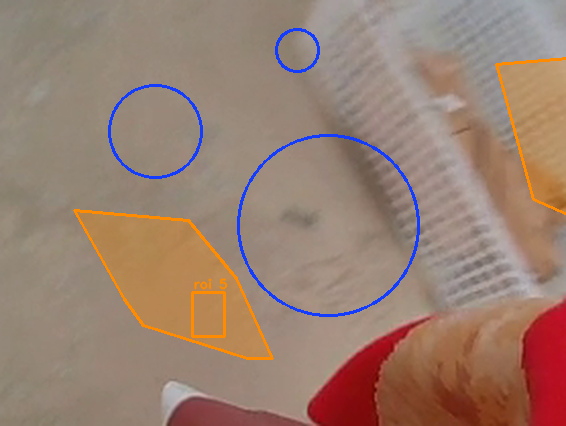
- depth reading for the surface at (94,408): 42.4 cm.
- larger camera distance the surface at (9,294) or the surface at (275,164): The surface at (275,164).
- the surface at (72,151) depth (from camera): 48.2 cm.
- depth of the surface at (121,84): 52.7 cm.
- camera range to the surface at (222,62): 59.5 cm.
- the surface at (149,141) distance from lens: 52.1 cm.
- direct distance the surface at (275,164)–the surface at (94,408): 23.1 cm.
